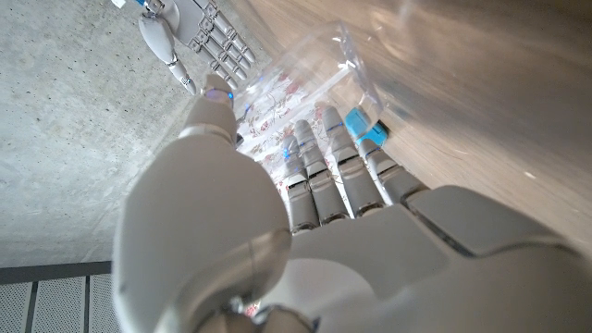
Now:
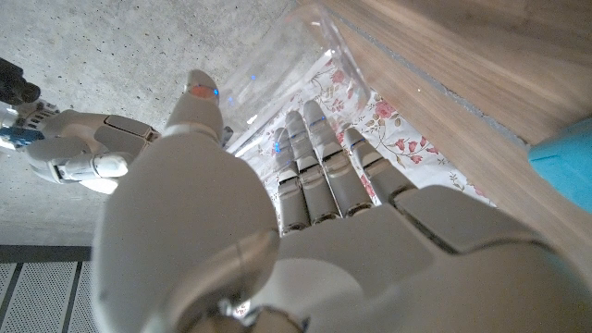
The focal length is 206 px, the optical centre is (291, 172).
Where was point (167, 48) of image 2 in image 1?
[137, 66]
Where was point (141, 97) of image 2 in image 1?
[111, 109]
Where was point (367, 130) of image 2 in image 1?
hidden
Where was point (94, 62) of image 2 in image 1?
[65, 79]
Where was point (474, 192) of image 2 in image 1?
hidden
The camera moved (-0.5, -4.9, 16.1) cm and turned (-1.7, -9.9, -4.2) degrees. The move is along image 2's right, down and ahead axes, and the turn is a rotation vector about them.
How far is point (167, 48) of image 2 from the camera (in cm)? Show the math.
In image 1: (137, 66)
Lens distortion: small, but non-square pixels can throw off triangulation
Depth by eye ≈ 63.2 cm
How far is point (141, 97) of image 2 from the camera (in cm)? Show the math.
In image 1: (111, 109)
Lens distortion: small, but non-square pixels can throw off triangulation
Depth by eye ≈ 69.5 cm
